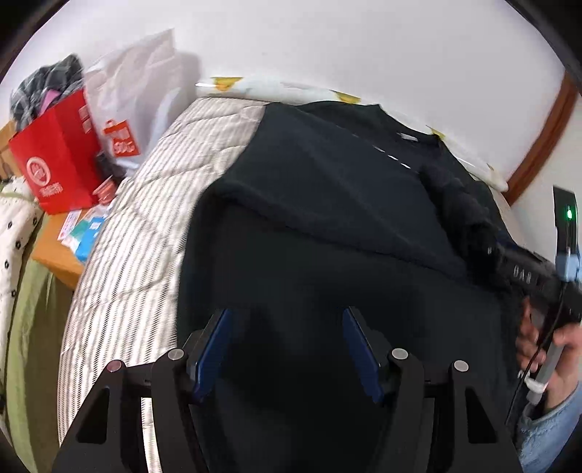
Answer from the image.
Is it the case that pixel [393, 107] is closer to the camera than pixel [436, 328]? nope
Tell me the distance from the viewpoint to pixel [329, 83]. 360mm
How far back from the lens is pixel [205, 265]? 159mm
